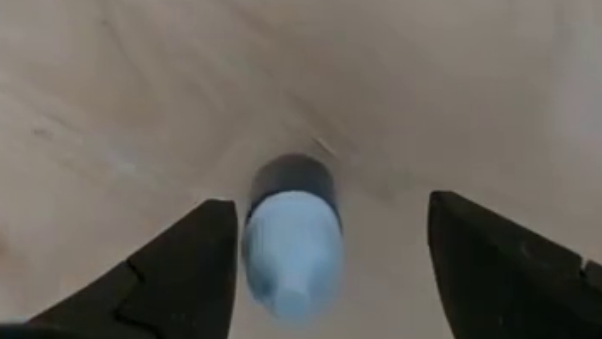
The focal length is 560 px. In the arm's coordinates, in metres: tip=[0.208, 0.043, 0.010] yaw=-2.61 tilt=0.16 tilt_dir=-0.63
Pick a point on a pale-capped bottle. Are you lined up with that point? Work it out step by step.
Pale-capped bottle: pixel (291, 243)
Where the gripper would land: (333, 212)
Gap right in the picture: about -0.007 m
Gap up in the picture: about 0.002 m
Picture right, in the arm's axes = (cos(yaw), sin(yaw)) = (cos(-2.61), sin(-2.61)) = (-0.862, -0.507)
Picture up, in the arm's axes = (-sin(yaw), cos(yaw)) = (0.507, -0.862)
Move = gap right * picture right + gap up * picture up = -0.007 * (-0.862, -0.507) + 0.002 * (0.507, -0.862) = (0.007, 0.002) m
Goal = tip + move = (0.208, 0.043) + (0.007, 0.002) = (0.215, 0.045) m
Distance to move = sqrt(0.007^2 + 0.002^2) = 0.007 m
Lined up (within 0.02 m)? 0.007 < 0.02, so yes
